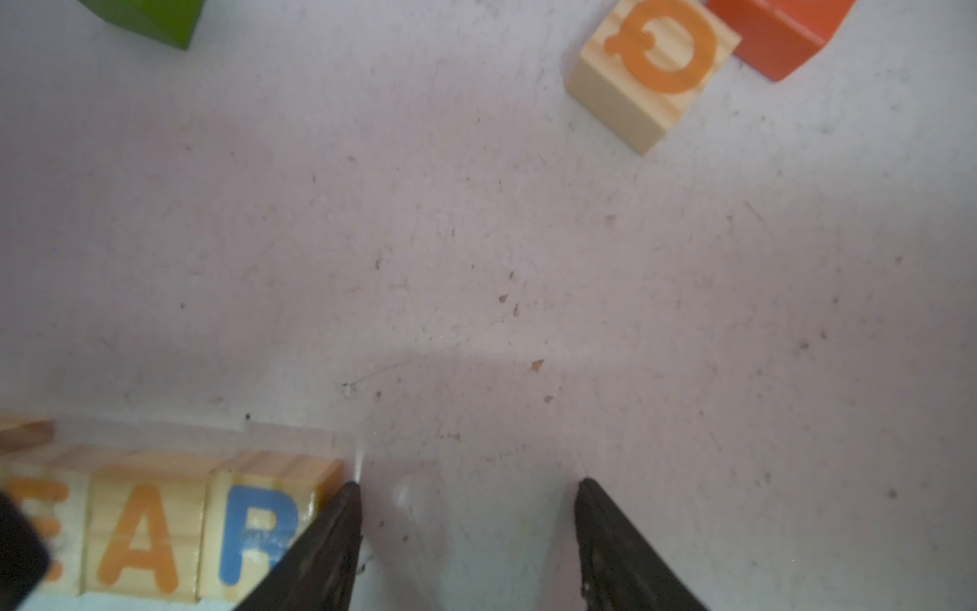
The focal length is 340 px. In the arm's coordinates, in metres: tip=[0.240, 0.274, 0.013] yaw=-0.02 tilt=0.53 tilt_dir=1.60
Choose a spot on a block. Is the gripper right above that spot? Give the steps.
Block: pixel (649, 60)
Spot straight below the gripper: (475, 491)
Gap right in the picture ≈ 0.045 m
Gap up in the picture ≈ 0.110 m
Picture right, in the arm's axes = (cos(yaw), sin(yaw)) = (cos(-0.02), sin(-0.02)) = (1.000, -0.020)
Picture up, in the arm's axes = (-sin(yaw), cos(yaw)) = (0.020, 1.000)
Move = gap right × picture right + gap up × picture up = 0.045 × (1.000, -0.020) + 0.110 × (0.020, 1.000) = (0.047, 0.109) m
Goal = tip + move = (0.240, 0.274) + (0.047, 0.109) = (0.287, 0.383) m
Length of the move = √(0.047² + 0.109²) = 0.119 m
Lined up (within 0.02 m)? 0.119 ≥ 0.02, so no
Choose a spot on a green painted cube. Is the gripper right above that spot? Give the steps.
Green painted cube: pixel (154, 22)
Spot straight below the gripper: (475, 491)
Gap right in the picture ≈ -0.093 m
Gap up in the picture ≈ 0.126 m
Picture right, in the arm's axes = (cos(yaw), sin(yaw)) = (cos(-0.02), sin(-0.02)) = (1.000, -0.020)
Picture up, in the arm's axes = (-sin(yaw), cos(yaw)) = (0.020, 1.000)
Move = gap right × picture right + gap up × picture up = -0.093 × (1.000, -0.020) + 0.126 × (0.020, 1.000) = (-0.090, 0.128) m
Goal = tip + move = (0.240, 0.274) + (-0.090, 0.128) = (0.150, 0.402) m
Length of the move = √((-0.090)² + 0.128²) = 0.156 m
Lined up (within 0.02 m)? 0.156 ≥ 0.02, so no
